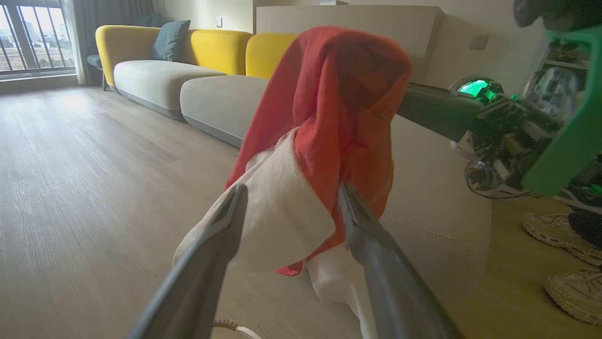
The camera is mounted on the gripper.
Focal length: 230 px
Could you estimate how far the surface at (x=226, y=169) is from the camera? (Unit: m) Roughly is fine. 1.21 m
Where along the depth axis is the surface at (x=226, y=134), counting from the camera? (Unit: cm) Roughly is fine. 139 cm
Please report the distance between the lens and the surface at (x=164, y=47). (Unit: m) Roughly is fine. 2.26 m
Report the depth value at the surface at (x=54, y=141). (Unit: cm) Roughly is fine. 135 cm
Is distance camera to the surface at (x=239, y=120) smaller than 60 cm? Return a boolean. False
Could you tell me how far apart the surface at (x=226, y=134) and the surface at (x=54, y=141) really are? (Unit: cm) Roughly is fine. 107 cm
